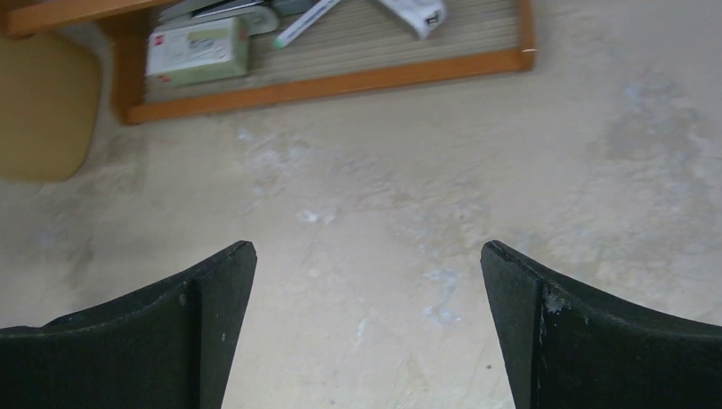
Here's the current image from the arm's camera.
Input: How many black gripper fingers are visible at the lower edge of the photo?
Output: There are two black gripper fingers visible.
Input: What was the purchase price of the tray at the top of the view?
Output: Cannot be determined from the photo.
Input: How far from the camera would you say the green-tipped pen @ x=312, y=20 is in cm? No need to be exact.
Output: Approx. 43 cm
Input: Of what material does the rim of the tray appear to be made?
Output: Apparently wood.
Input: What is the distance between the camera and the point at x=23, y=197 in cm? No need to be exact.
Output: Approx. 55 cm
